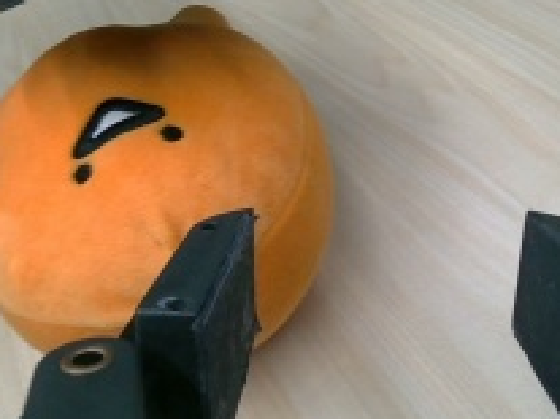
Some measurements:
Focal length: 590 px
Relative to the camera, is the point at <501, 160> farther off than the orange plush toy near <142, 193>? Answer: Yes.
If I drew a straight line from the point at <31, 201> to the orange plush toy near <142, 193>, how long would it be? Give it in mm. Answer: 35mm.
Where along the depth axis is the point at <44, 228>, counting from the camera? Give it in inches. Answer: 6.5in.
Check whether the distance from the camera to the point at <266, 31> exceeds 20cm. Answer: Yes.
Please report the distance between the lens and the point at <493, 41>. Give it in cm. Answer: 32.0cm.
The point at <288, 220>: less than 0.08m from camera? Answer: No.
